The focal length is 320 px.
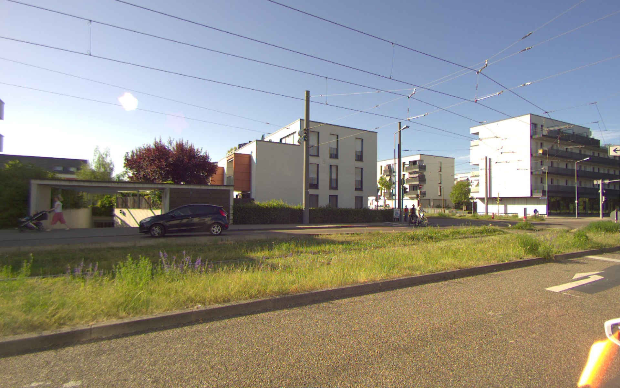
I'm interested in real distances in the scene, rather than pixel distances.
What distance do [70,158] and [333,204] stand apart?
58.0 metres

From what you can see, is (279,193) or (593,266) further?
(279,193)

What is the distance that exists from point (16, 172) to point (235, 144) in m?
18.0

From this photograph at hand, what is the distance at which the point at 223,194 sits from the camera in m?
21.8

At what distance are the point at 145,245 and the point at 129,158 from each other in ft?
75.6

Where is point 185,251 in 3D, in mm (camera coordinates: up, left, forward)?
(-1503, 3642, 9124)

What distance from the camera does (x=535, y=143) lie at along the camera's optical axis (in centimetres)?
5416

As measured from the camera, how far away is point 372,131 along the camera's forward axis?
111ft

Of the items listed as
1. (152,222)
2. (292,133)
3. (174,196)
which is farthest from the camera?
(292,133)

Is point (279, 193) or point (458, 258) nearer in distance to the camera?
point (458, 258)

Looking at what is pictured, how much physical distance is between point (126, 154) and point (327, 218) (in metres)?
21.2

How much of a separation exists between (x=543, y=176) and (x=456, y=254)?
59.5m

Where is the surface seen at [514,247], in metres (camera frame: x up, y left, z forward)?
(-1.35, -5.61, 8.84)

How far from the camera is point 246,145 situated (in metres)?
28.8

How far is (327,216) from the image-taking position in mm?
26036

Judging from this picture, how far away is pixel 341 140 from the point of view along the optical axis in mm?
31639

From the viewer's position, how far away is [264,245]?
34.4 feet

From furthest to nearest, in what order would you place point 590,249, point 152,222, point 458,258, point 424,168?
1. point 424,168
2. point 152,222
3. point 590,249
4. point 458,258

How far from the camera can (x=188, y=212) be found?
571 inches

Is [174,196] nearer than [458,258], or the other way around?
[458,258]

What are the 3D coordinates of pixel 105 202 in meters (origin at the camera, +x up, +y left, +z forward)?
(-0.71, 23.57, 36.21)

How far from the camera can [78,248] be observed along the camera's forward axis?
9.88 meters

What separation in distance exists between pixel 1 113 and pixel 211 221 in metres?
27.8
